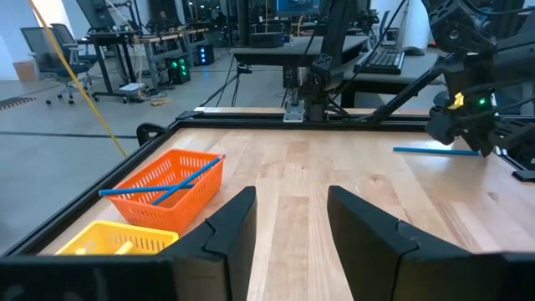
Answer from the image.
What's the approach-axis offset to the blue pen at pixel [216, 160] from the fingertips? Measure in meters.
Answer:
Approximately 0.318 m
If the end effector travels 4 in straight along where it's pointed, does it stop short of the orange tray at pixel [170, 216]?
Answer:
Yes
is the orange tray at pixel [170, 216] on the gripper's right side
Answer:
No
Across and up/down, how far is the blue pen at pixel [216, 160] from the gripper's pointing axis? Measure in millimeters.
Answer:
99 mm left, 108 mm down
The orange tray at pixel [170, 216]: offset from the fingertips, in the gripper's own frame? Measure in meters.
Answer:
0.137 m left, 0.137 m down, 0.196 m forward
